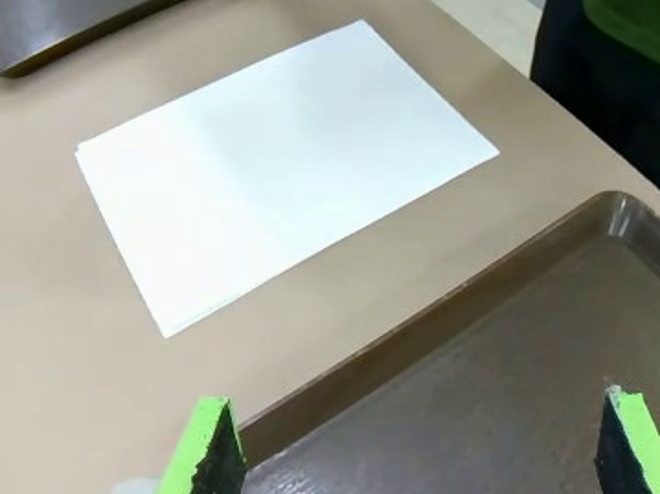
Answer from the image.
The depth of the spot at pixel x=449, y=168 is 519 millimeters.
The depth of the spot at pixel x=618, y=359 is 411 millimeters.
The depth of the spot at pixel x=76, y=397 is 432 millimeters.
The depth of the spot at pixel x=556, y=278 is 449 millimeters.
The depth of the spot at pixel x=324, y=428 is 403 millimeters.
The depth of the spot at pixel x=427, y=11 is 637 millimeters.
